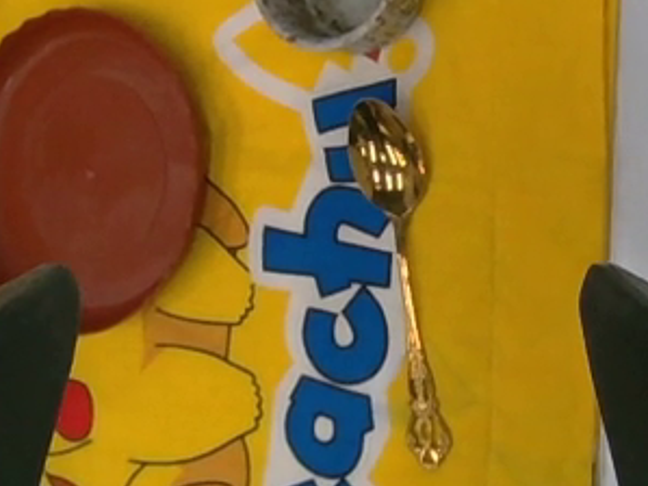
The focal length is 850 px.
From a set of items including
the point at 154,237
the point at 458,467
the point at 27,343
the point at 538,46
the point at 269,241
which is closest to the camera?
the point at 27,343

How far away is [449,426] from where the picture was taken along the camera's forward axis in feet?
1.243

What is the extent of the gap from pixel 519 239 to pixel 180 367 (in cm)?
19.2

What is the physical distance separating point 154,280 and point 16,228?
0.349 feet

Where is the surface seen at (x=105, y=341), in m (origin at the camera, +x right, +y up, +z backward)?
(-0.119, -0.053, -0.472)

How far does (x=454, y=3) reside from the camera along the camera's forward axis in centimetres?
36.2

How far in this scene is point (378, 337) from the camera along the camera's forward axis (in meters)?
0.392

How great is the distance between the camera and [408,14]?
1.191 feet

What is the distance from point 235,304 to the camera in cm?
42.9

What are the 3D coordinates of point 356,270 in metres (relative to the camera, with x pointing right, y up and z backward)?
(0.015, -0.012, -0.395)

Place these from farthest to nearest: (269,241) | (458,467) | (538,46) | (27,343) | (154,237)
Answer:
(154,237), (269,241), (458,467), (538,46), (27,343)

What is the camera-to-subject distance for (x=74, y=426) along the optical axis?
0.487m

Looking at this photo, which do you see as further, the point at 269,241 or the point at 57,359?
the point at 269,241

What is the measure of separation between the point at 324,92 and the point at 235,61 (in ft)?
0.176

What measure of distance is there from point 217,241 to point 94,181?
8.7cm

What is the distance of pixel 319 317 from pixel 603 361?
0.891 ft

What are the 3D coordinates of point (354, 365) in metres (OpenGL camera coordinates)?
(0.014, -0.056, -0.399)

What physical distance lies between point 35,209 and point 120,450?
0.468 ft

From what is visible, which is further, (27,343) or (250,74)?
(250,74)

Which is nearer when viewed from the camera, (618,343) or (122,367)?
(618,343)

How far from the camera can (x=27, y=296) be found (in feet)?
0.421

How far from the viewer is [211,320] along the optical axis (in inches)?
17.19

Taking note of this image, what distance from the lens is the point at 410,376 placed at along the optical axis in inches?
15.15
